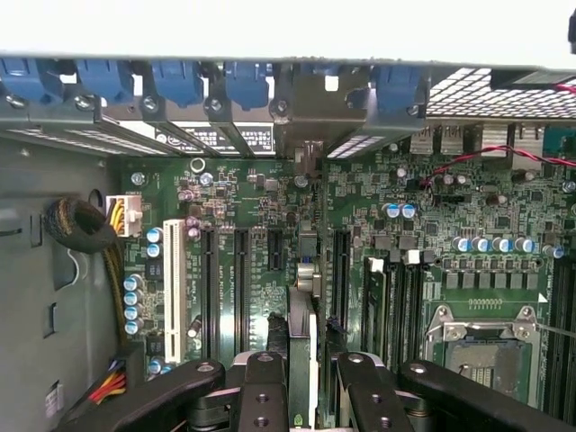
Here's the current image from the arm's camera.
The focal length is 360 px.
the gpu located at 301,328 camera distance (millimetres)	133
nearest pick (pixel 366,328, pixel 506,411)	pixel 506,411
pixel 122,337 depth beyond pixel 16,32 (millimetres)	156
direct distance pixel 195,351–the motherboard located at 433,225 (millimetres)	170
range offset the motherboard located at 433,225 behind pixel 286,25 (millimetres)	156
pixel 506,411–the gpu located at 301,328 distance (millimetres)	70
lens-to-pixel 183,157 distance (millimetres)	216
pixel 195,351 depth estimate (millimetres)	224
